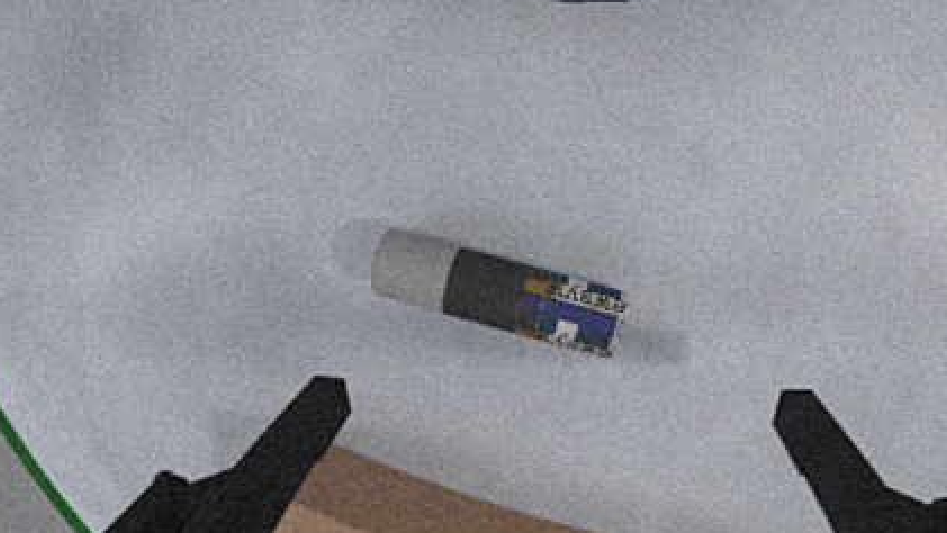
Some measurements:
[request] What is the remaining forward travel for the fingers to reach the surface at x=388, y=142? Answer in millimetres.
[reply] 31 millimetres
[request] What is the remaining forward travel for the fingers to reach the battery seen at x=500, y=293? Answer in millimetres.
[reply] 13 millimetres
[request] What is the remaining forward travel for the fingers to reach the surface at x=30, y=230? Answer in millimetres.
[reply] 42 millimetres
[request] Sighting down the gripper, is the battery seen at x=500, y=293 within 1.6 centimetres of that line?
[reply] no
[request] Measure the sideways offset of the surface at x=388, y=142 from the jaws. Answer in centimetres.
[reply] left 4.8 centimetres
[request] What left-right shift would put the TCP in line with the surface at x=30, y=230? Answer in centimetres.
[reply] left 26.1 centimetres
